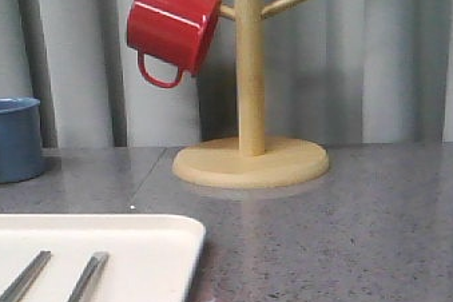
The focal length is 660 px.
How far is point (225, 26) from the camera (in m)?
0.682
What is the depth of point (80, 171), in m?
0.634
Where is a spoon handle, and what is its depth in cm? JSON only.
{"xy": [96, 262], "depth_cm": 42.0}
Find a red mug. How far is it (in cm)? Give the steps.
Location: (173, 18)
Opposite edges: (127, 21), (207, 48)
Apparent span = √((207 - 127)² + (48 - 21)²) = 84 px
Actual span ≈ 7.2 cm
Depth = focal length × actual span / apparent span = 660 × 7.2 / 84 = 56.6 cm
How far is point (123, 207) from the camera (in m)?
0.530
